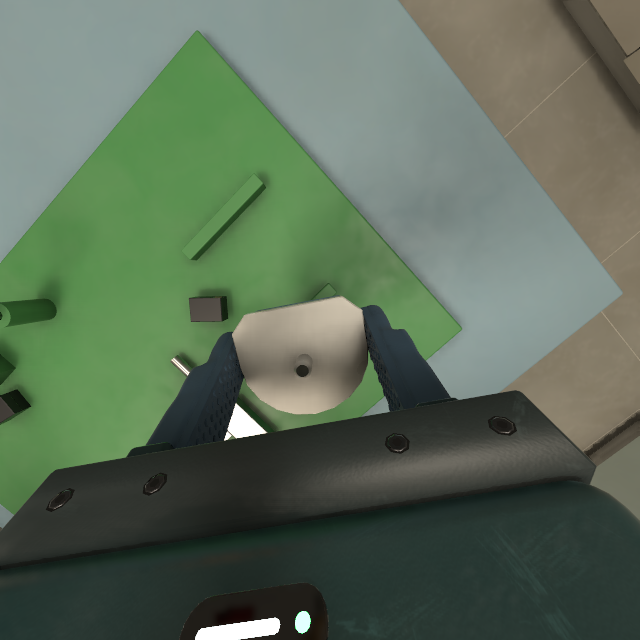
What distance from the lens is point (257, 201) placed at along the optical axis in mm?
218

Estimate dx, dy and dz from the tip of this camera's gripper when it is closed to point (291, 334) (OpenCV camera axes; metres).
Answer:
(-0.004, -0.001, -0.016)

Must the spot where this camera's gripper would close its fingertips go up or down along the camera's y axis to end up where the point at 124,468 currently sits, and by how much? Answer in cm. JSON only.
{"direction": "down", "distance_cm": 2.5}

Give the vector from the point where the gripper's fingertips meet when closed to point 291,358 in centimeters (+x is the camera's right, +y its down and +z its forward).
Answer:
(-0.5, 1.1, -1.4)

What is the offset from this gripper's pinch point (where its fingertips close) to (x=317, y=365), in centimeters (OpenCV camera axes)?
(0.8, 1.4, -1.4)

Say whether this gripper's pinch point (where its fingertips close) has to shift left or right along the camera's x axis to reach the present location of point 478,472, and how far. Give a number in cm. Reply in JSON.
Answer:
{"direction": "right", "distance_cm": 3.7}

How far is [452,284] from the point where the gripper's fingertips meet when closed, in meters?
0.150

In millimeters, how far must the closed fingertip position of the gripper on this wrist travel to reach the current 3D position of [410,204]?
148

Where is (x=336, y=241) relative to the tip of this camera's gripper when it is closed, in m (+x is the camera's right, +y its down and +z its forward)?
(0.022, -0.070, 0.070)

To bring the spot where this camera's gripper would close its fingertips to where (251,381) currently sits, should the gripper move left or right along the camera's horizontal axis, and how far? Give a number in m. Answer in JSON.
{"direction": "left", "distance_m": 0.025}

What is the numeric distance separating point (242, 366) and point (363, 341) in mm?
61

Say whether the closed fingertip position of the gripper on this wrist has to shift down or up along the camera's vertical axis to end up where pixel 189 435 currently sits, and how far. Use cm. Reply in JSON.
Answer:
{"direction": "down", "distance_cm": 2.8}

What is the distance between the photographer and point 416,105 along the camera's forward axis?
214mm

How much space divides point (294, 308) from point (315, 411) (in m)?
0.053

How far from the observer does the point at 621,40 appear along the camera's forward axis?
83.7cm

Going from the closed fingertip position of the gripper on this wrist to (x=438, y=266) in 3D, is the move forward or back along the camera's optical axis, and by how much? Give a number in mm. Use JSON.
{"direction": "forward", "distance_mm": 80}

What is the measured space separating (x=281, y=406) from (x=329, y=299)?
0.194 ft

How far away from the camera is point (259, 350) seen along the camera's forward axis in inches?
5.41

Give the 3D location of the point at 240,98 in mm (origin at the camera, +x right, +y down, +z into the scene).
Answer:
(-58, -163, 207)

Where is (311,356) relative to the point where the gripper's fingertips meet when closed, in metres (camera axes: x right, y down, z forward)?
(0.005, 0.010, -0.015)
